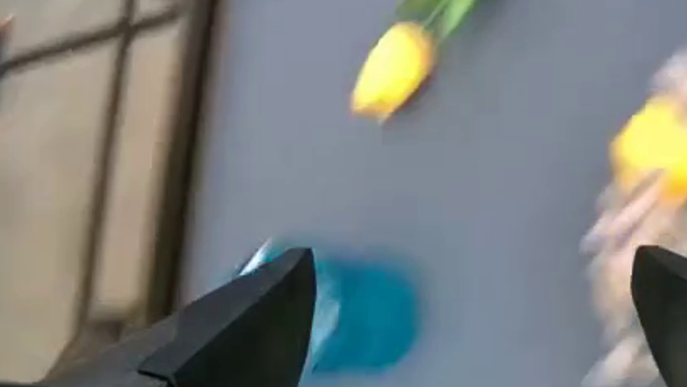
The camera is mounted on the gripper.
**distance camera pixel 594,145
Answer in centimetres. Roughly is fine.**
roughly 26 centimetres

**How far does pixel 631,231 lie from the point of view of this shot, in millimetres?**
roughly 237 millimetres

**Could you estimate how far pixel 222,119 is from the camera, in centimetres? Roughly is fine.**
roughly 41 centimetres

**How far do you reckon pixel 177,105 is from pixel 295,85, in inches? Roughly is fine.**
roughly 4 inches

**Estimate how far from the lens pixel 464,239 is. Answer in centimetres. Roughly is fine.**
roughly 28 centimetres

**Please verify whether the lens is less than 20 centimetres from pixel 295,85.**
no

